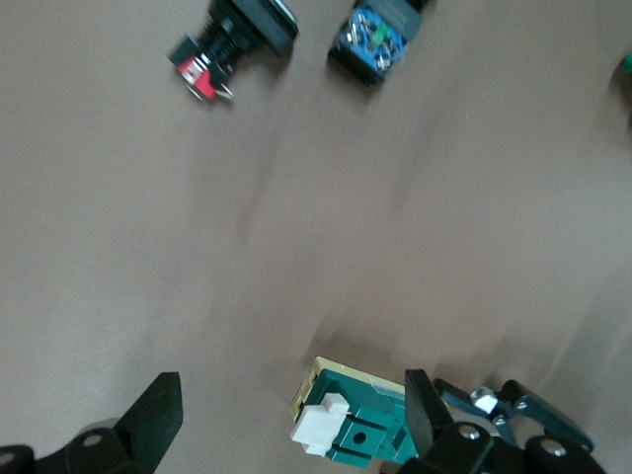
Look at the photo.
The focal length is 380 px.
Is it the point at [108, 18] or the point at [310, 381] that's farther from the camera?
The point at [310, 381]
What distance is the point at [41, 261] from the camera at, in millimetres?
214 mm
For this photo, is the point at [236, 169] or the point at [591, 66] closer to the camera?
The point at [236, 169]
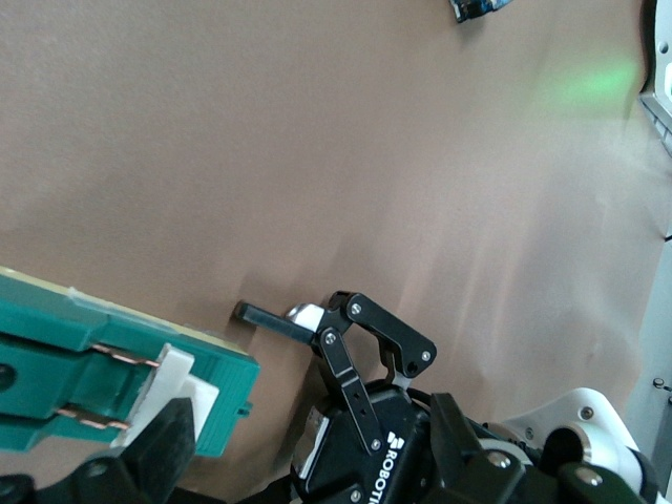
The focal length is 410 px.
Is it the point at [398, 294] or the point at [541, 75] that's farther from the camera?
The point at [541, 75]
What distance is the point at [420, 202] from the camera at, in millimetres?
266 mm
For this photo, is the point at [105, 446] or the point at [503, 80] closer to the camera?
The point at [105, 446]
